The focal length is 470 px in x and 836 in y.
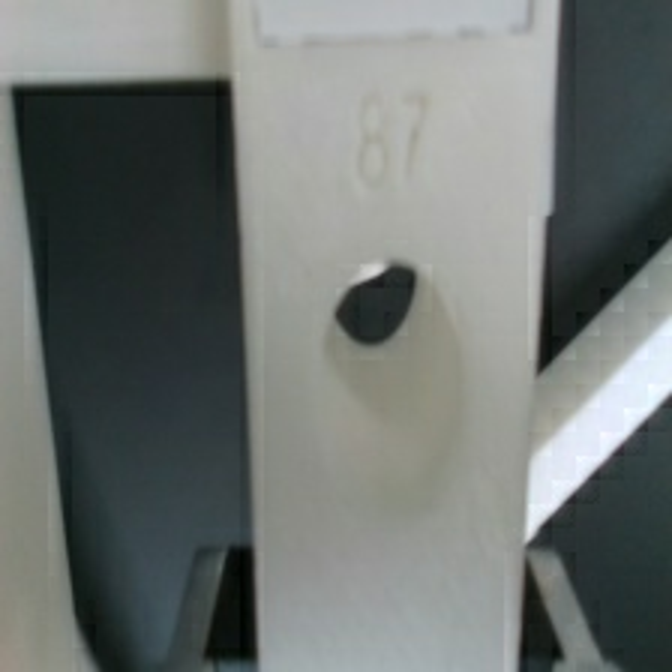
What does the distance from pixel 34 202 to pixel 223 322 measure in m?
0.081

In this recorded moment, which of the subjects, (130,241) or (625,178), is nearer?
(130,241)

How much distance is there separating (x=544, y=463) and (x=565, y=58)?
102 millimetres

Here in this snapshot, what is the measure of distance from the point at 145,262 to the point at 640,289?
8.97 inches

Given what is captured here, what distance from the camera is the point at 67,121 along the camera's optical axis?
194 millimetres

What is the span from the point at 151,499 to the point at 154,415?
0.024m

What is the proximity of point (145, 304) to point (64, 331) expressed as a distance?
0.035 m

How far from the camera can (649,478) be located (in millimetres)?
253

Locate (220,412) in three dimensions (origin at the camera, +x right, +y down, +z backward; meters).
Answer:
(-0.057, 0.022, -0.223)

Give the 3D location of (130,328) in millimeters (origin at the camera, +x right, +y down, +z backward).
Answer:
(-93, -1, -211)

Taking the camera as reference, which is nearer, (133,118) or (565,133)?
(133,118)

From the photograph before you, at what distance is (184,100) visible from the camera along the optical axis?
0.648 feet

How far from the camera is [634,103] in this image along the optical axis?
0.220m

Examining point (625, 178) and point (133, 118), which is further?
point (625, 178)

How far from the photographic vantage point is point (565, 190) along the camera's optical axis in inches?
8.75

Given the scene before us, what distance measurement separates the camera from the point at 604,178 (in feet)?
0.736

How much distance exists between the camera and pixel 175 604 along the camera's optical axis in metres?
0.236

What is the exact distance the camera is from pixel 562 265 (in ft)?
0.752

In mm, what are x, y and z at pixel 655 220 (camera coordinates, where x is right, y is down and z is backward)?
(153, -30, -231)

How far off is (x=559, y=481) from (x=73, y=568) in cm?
22.8

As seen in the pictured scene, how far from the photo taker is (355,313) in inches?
8.76
